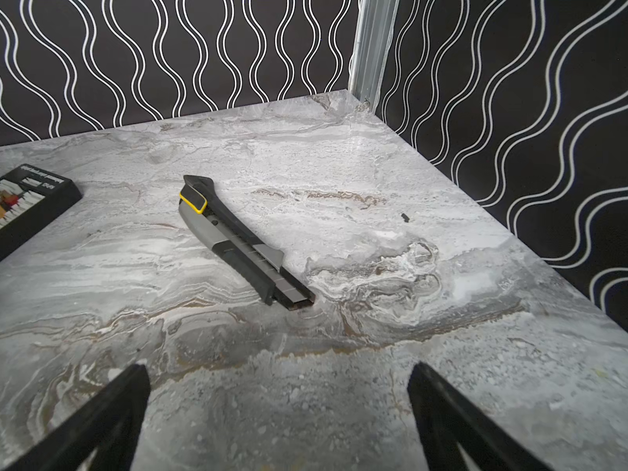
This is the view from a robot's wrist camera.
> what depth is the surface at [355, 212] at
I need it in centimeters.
23.9
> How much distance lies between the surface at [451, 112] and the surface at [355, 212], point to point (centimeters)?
19.4
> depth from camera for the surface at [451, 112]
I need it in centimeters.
33.1
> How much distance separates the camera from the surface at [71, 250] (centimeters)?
19.0
